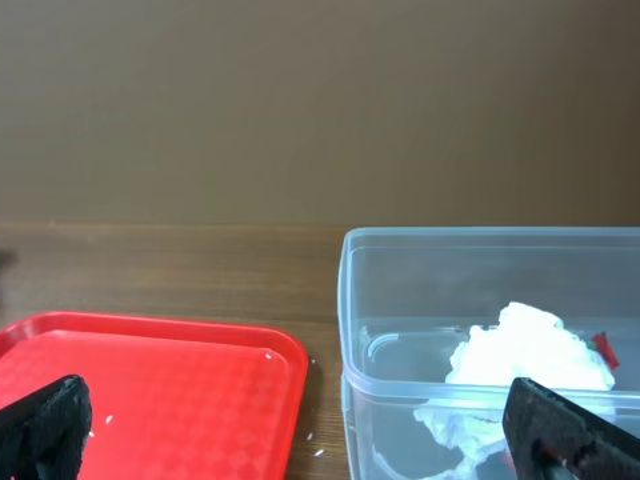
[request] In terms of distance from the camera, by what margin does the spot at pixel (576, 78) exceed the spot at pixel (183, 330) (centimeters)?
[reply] 12.4cm.
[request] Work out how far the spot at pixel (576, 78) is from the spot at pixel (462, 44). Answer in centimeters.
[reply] 14.1cm.
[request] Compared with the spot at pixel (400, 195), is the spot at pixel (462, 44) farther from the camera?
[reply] No.
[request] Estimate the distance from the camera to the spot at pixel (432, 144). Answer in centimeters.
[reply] 57.0cm.
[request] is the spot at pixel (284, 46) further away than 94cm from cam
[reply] No.
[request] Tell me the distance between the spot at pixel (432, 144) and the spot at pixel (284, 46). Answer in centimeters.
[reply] 22.6cm.
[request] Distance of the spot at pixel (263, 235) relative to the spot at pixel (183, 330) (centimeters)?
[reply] 23.5cm.
